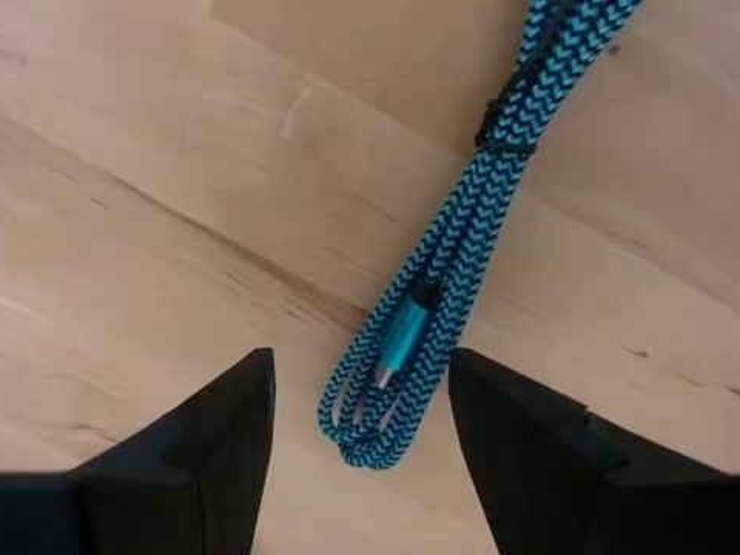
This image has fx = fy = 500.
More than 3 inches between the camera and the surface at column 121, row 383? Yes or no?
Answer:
Yes
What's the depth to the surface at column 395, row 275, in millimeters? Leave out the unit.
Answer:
132
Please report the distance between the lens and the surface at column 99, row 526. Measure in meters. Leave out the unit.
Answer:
0.034
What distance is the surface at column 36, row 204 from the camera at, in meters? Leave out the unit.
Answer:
0.130
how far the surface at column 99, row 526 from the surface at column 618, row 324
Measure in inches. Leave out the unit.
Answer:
5.1
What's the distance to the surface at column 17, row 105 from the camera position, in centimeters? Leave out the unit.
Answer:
12.2
